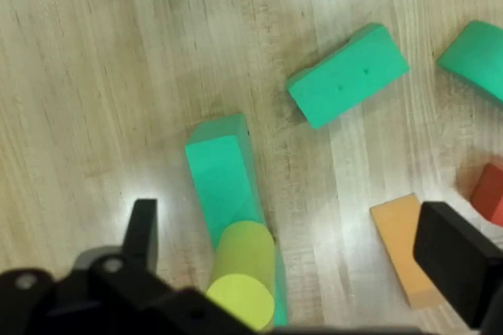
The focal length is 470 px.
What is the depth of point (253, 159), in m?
0.386
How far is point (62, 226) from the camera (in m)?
0.443
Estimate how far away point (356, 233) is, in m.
0.398
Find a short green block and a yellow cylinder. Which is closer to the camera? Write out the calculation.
Short green block: pixel (353, 73), depth ≈ 32.4 cm
Yellow cylinder: pixel (242, 280), depth ≈ 25.5 cm
Comparison: 25.5 < 32.4
Closer to the camera: yellow cylinder
